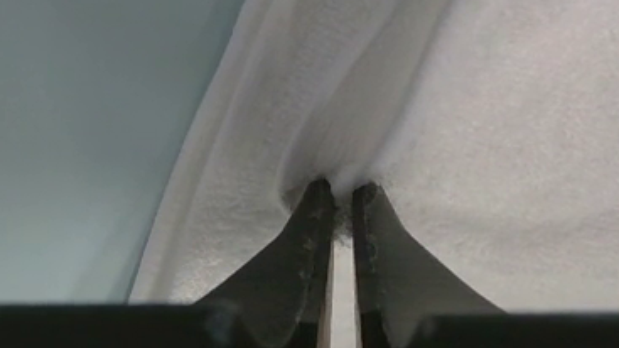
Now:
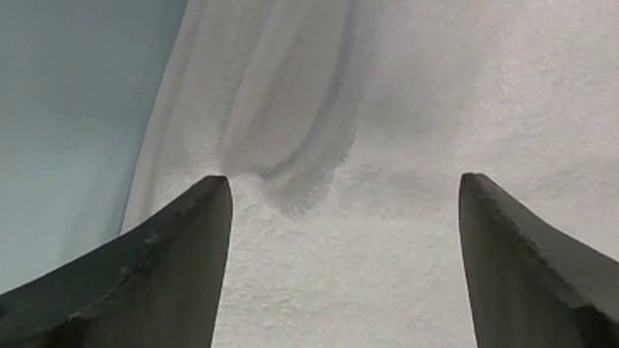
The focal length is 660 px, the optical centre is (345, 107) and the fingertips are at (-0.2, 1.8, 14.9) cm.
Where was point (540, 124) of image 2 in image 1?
[596, 168]
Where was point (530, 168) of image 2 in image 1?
[574, 208]
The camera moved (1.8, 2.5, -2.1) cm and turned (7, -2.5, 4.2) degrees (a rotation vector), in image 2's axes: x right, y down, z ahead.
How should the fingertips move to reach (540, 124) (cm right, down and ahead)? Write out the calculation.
Match in image 1: (596, 168)
Lens distortion: small
Corrected for the turn = (596, 168) rotated by (-7, 2.5, -4.2) degrees = (641, 232)
Parallax in y = 232 - 124 = 108 px
Pixels from centre = 232 - 107 = 125 px
Depth = (focal length * move down - pixels from centre * move ahead) / parallax = (660 * 2.5 - 125 * (-2.1)) / 108 = (1650 - (-262.5)) / 108 = 1912.5 / 108 = 17.7 cm
Right of the camera = (x - centre x) * depth / focal length = (540 - 345) * 17.7 / 660 = 5.2 cm
Down from the camera = (y - centre y) * depth / focal length = (124 - 107) * 17.7 / 660 = 0.5 cm
From the fingertips = (right, down, depth) - fingertips = (5.2, 0.5, 17.7) - (-0.2, 1.8, 14.9) = (5.4, -1.3, 2.8) cm
Between the fingers? no
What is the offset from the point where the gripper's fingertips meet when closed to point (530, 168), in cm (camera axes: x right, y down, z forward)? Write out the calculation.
Match in image 1: (574, 208)
Lens distortion: small
Corrected for the turn = (574, 208) rotated by (-7, 2.5, -4.2) degrees = (623, 276)
Parallax in y = 276 - 168 = 108 px
Pixels from centre = 276 - 107 = 169 px
Depth = (focal length * move down - pixels from centre * move ahead) / parallax = (660 * 2.5 - 169 * (-2.1)) / 108 = (1650 - (-354.9)) / 108 = 2004.9 / 108 = 18.6 cm
Right of the camera = (x - centre x) * depth / focal length = (530 - 345) * 18.6 / 660 = 5.2 cm
Down from the camera = (y - centre y) * depth / focal length = (168 - 107) * 18.6 / 660 = 1.7 cm
From the fingertips = (right, down, depth) - fingertips = (5.2, 1.7, 18.6) - (-0.2, 1.8, 14.9) = (5.4, -0.1, 3.7) cm
Between the fingers? no
